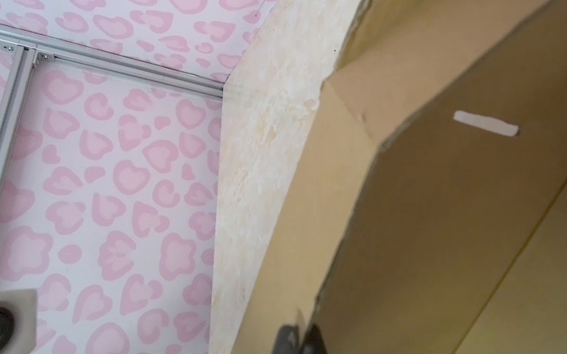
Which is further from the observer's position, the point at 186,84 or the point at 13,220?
the point at 186,84

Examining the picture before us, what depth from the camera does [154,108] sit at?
0.810m

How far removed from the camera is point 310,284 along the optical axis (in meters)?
0.086

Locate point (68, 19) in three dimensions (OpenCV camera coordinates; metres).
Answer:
(-0.413, -0.285, 0.669)

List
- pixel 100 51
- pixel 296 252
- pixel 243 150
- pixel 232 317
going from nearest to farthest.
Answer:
pixel 296 252
pixel 232 317
pixel 243 150
pixel 100 51

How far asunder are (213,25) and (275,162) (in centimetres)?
34.0

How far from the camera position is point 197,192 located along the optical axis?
812mm

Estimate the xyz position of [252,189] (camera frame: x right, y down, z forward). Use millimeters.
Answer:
(-48, 17, 567)

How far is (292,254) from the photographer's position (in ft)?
0.324

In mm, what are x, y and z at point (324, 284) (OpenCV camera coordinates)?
(9, 23, 82)

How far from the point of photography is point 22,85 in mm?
673

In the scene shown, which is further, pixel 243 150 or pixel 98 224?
pixel 98 224

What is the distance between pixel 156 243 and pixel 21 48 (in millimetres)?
444

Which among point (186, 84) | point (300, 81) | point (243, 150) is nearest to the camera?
point (300, 81)

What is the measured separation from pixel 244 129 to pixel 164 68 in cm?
31.1

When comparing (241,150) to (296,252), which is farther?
(241,150)

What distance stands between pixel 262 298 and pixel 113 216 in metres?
0.698

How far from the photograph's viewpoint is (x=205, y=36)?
0.707m

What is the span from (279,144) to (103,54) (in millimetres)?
505

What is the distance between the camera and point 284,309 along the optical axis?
0.325 feet

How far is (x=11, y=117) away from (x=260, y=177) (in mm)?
486

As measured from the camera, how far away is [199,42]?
722 millimetres

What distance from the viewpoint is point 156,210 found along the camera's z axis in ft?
2.514
